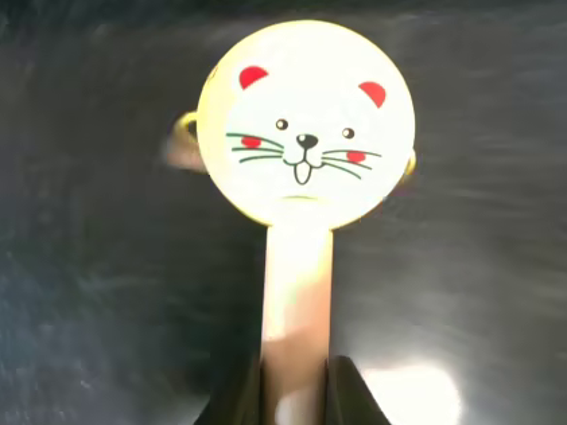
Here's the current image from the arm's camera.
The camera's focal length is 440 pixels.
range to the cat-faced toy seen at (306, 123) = 3.5 inches
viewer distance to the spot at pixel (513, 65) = 6.8 inches
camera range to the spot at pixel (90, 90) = 6.6 inches
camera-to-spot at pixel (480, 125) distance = 6.7 inches
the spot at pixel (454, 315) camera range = 6.3 inches
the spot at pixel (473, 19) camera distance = 6.9 inches
